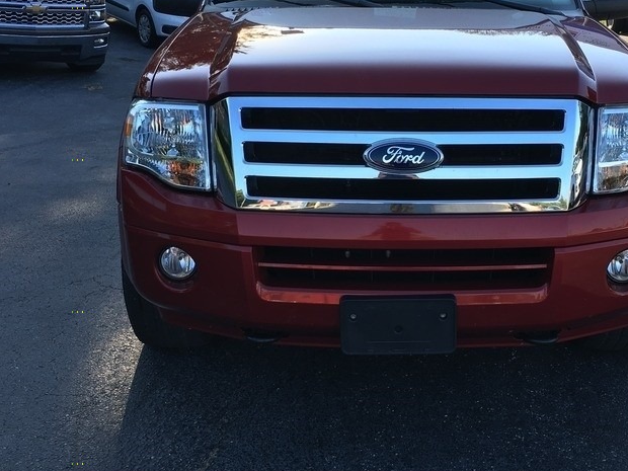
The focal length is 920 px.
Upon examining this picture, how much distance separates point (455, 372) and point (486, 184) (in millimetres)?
1170

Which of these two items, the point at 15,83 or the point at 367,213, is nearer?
the point at 367,213

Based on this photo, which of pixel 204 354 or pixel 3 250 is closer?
pixel 204 354

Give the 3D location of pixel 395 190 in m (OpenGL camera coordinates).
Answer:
(0.27, 0.15, -3.00)

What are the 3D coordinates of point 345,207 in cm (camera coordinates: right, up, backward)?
(10, 9, -300)

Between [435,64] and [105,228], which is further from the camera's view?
[105,228]

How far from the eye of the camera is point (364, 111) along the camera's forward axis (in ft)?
9.83

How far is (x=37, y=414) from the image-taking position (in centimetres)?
363

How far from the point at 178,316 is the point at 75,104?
7367mm

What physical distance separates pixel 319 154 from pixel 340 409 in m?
1.11

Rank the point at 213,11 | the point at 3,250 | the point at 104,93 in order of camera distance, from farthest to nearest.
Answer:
the point at 104,93 → the point at 3,250 → the point at 213,11

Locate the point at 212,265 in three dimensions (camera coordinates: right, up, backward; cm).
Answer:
(-33, -10, -309)

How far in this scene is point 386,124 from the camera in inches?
118

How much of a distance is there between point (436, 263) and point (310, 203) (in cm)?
46

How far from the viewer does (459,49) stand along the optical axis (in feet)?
10.7

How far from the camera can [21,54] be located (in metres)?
11.0

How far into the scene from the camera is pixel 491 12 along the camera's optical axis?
399 centimetres

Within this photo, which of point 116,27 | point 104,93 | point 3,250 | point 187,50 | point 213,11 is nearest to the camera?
point 187,50

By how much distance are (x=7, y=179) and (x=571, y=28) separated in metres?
4.76

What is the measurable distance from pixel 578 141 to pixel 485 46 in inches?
22.1

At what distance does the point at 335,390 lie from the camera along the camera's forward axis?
377 centimetres

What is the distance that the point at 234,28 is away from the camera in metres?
3.73

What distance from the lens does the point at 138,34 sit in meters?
15.5
